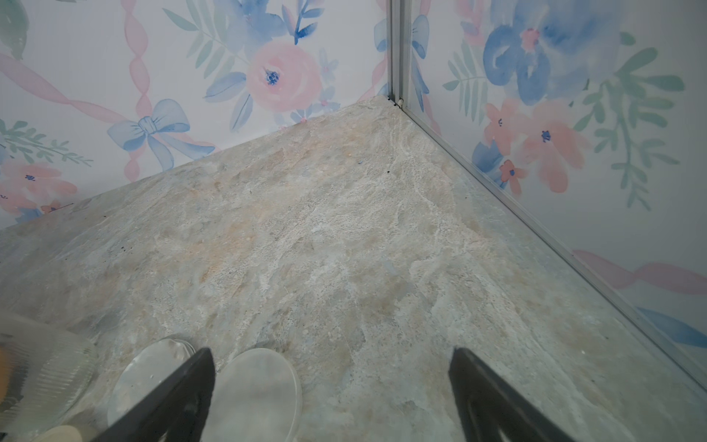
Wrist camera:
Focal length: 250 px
Estimate the camera's range to the point at (143, 329). [m] Roughly is fine. Number only. Answer: 0.29
Can you tell how far the point at (119, 210) is from the camera? [m] Roughly is fine. Number only. Answer: 0.45
distance from camera to the point at (519, 406)? [m] Roughly is fine. Number only. Answer: 0.06
ok so the point at (603, 238) and the point at (545, 382), which one is further away from the camera in this shot Answer: point at (603, 238)
Which one is less deep in the scene, the point at (262, 206) or the point at (246, 94)? Answer: point at (262, 206)
